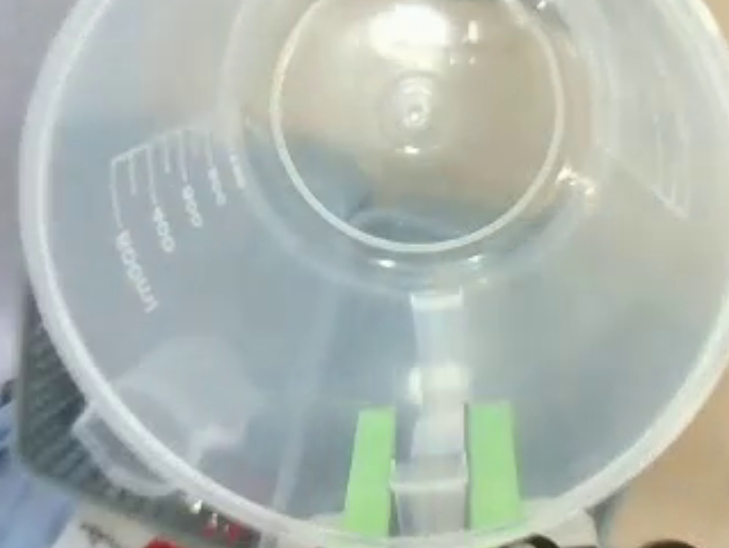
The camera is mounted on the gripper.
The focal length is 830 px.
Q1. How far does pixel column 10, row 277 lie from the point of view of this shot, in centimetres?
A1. About 182.9 cm from the camera.

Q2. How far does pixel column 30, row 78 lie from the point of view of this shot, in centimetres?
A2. I'd estimate 167.7 cm.

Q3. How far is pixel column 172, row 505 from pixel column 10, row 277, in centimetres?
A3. It's about 138.3 cm.

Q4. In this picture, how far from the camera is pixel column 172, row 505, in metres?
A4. Estimated at 0.635 m.

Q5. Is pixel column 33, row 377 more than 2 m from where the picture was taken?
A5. Nope.

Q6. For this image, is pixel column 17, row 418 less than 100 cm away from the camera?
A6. Yep.

